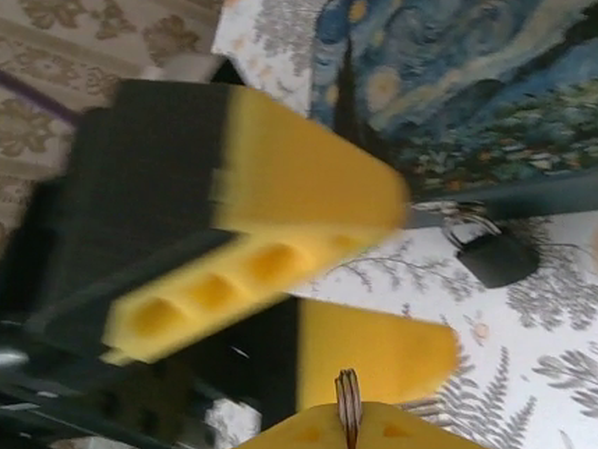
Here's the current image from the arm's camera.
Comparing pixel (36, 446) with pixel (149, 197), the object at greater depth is pixel (36, 446).
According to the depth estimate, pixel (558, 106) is 19.0cm from the camera.
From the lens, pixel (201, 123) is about 10.8cm away.
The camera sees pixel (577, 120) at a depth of 18.4cm.
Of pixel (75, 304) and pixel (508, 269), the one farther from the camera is pixel (508, 269).
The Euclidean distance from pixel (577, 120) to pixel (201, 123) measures 14.1cm.
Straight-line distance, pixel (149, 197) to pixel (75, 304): 2.2cm.
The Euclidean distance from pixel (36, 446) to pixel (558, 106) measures 20.7cm.
